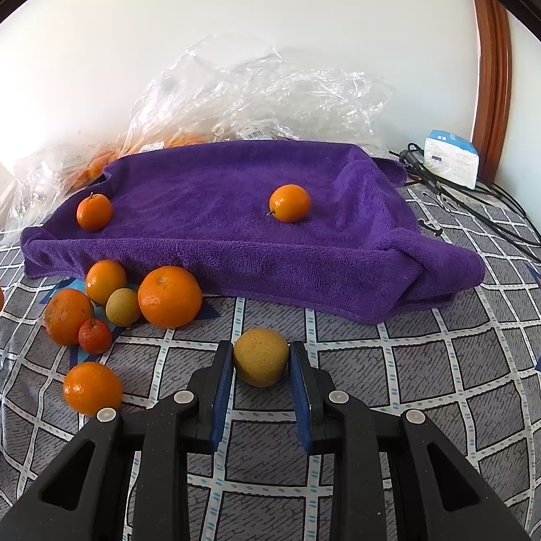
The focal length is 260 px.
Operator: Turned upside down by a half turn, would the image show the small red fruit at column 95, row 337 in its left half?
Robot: no
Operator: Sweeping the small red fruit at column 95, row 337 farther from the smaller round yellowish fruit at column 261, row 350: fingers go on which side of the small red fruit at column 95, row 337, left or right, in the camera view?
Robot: right
